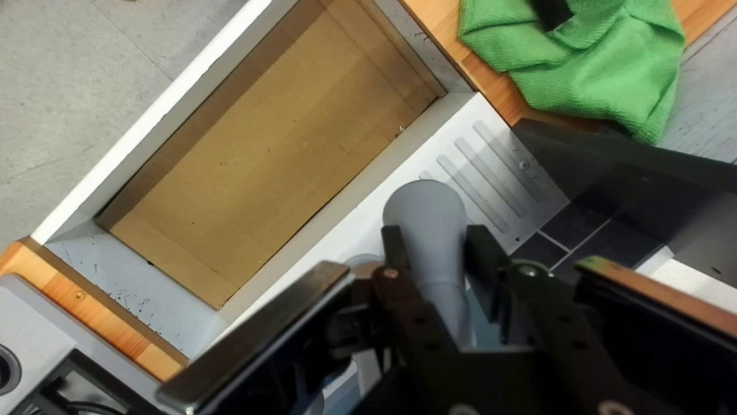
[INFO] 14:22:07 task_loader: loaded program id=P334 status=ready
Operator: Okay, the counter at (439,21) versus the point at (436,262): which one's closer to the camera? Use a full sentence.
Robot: Comparing the counter at (439,21) with the point at (436,262), the nearer to the camera is the point at (436,262).
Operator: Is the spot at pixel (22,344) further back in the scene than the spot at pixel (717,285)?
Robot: yes
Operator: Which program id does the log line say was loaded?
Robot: P334
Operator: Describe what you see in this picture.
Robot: A dark gripper holds a grey object near an open, empty drawer, with a green cloth lying on a wooden surface nearby.
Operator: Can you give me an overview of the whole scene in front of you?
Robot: You are looking down at an open white drawer with a bare brown bottom, pulled out over a grey floor. Your dark gripper is holding a smooth grey object beside it, above a white grooved surface. Wooden surfaces are visible on either side of the drawer, and a green cloth lies at the top right.
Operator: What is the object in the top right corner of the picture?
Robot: It is a crumpled green cloth.
